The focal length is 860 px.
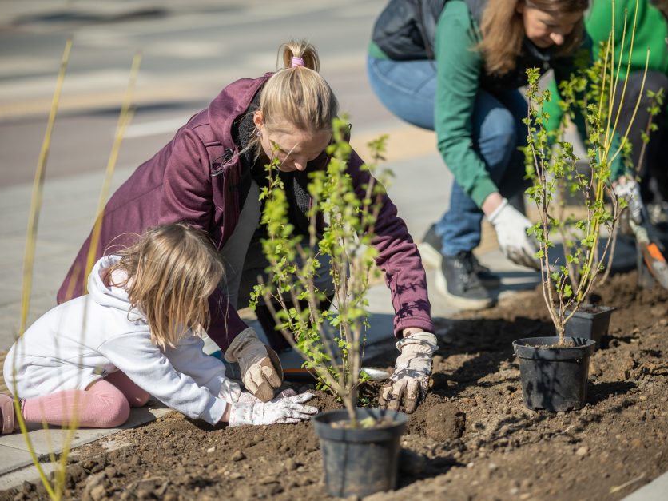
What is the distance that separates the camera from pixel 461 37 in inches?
162

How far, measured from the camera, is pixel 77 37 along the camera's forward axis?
76.1ft

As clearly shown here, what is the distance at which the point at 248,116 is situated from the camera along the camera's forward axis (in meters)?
3.07

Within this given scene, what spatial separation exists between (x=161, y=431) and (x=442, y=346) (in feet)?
4.93

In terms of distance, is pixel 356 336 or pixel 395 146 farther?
pixel 395 146

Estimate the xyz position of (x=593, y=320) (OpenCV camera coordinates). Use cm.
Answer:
(110, 30, 363)

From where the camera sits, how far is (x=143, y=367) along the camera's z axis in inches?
117

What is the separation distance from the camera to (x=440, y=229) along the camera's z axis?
16.1 feet

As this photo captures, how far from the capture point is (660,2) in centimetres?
469

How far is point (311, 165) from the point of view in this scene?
321 cm

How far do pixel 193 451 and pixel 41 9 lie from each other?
3022cm

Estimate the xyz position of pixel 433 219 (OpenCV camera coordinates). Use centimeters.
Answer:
(75, -23, 642)

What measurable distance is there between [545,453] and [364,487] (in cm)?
64

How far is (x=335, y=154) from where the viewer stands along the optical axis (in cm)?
239

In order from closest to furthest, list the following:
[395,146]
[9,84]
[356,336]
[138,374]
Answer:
1. [356,336]
2. [138,374]
3. [395,146]
4. [9,84]

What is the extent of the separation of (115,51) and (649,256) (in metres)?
17.8

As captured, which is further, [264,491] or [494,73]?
[494,73]

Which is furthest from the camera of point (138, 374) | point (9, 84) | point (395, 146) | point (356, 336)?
point (9, 84)

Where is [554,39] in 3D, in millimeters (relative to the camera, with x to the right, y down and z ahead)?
(998, -957, 3867)

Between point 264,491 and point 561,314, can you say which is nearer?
point 264,491

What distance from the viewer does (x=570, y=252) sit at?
16.4 ft

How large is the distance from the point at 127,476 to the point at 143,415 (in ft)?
1.95

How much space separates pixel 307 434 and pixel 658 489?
113 cm
